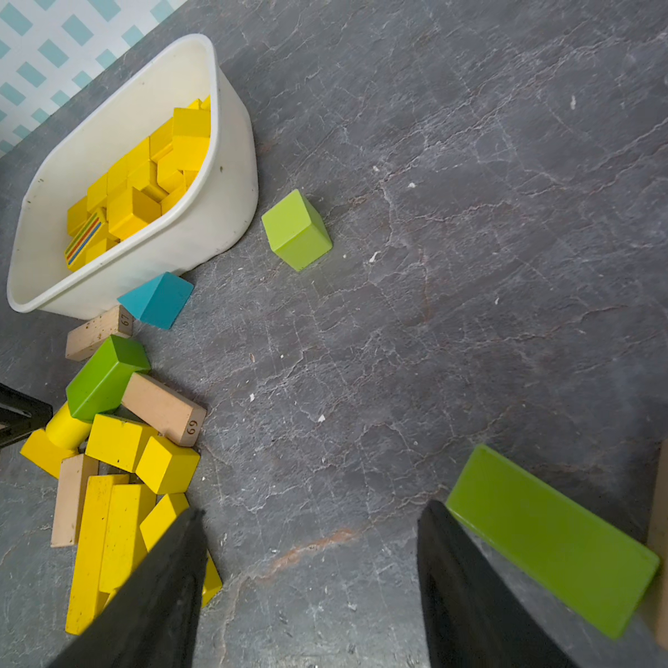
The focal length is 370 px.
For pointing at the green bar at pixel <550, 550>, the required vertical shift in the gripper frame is down.
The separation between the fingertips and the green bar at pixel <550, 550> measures 3.6 inches.
